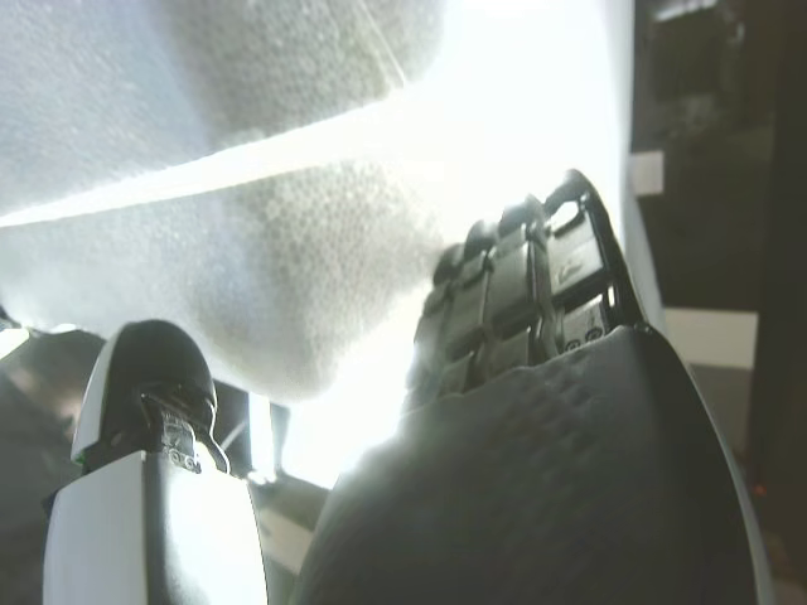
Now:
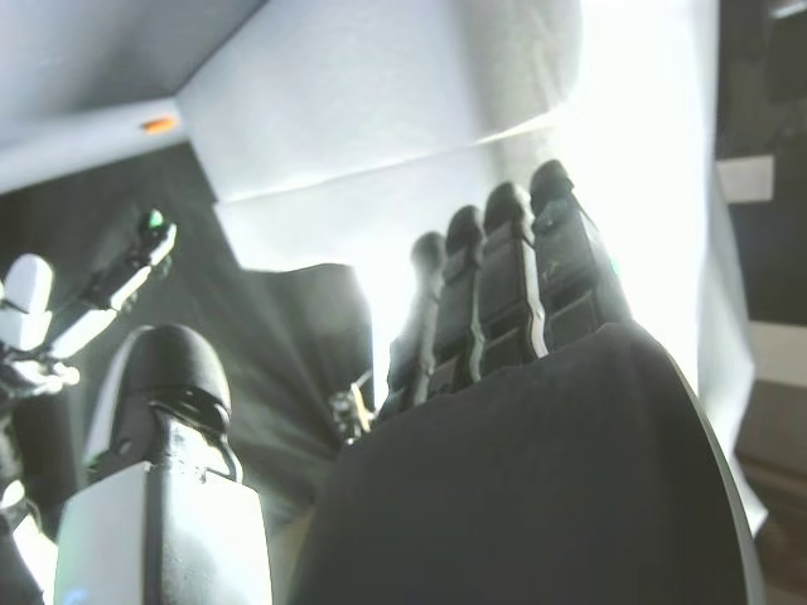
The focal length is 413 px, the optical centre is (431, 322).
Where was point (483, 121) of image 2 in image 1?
[220, 113]
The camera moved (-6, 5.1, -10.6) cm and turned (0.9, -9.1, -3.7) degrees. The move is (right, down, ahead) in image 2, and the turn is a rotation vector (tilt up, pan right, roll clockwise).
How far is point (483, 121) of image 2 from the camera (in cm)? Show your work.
Match in image 1: (220, 113)
Lens distortion: small
Corrected for the turn = (220, 113) rotated by (-0.9, 9.1, 3.7) degrees = (311, 123)
Shift in x = 311 - 483 = -172 px
Pixels from centre = 311 - 431 = -120 px
Depth = (focal length * move right - pixels from centre * move ahead) / shift = (413 * (-6) - (-120) * (-10.6)) / (-172) = (-2478 - 1272) / (-172) = -3750 / (-172) = 21.8 cm
